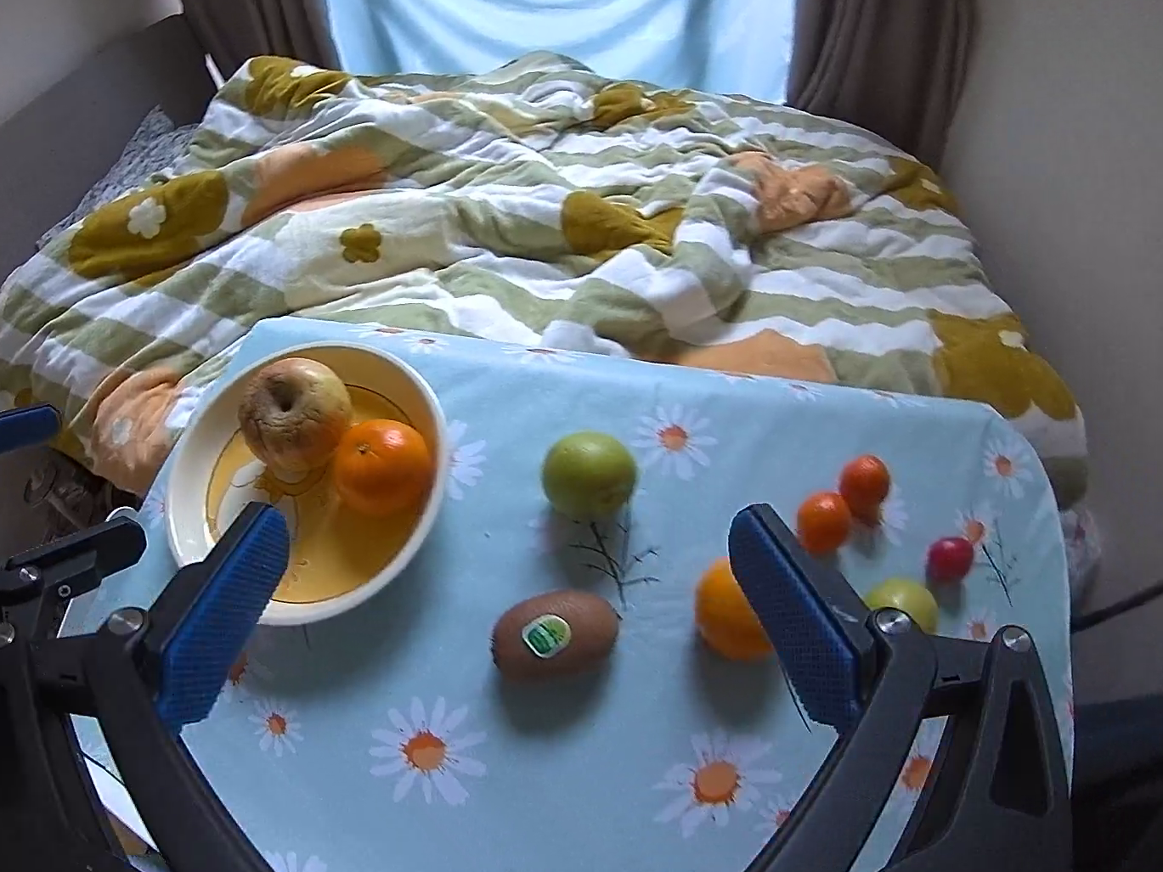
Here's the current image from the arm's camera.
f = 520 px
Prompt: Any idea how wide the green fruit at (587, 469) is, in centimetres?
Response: Something like 5.1 cm.

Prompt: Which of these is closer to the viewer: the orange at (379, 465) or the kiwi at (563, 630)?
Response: The kiwi is in front.

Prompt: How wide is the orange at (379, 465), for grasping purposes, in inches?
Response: About 2.3 in across.

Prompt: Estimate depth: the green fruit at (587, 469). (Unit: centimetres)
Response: I'd estimate 26.6 cm.

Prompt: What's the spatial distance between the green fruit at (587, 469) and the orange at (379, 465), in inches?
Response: The distance is about 4.4 in.

